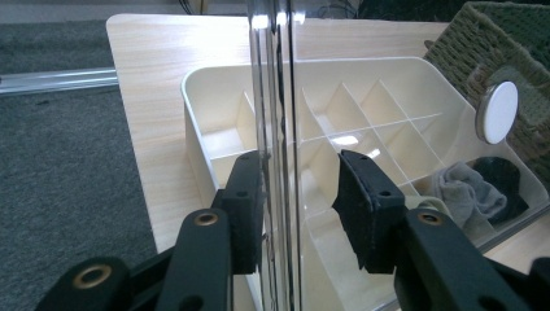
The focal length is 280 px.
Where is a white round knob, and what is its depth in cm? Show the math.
Location: (500, 112)
Edges: (485, 141), (509, 81)
Apparent size = sqrt((509 - 485)^2 + (141 - 81)^2) = 65 px
Physical size: about 4.9 cm
Distance from the camera = focal length * physical size / apparent size = 280 * 4.9 / 65 = 21.1 cm
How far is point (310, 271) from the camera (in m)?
0.197
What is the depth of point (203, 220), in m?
0.070
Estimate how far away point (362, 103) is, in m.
0.355
